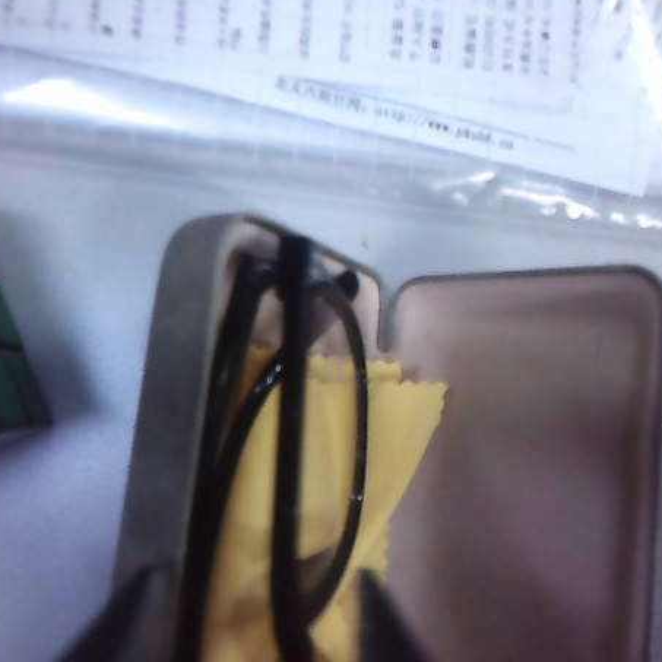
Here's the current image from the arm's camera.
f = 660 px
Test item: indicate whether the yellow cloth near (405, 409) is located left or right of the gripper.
right

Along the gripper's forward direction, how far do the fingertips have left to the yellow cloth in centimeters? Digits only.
5

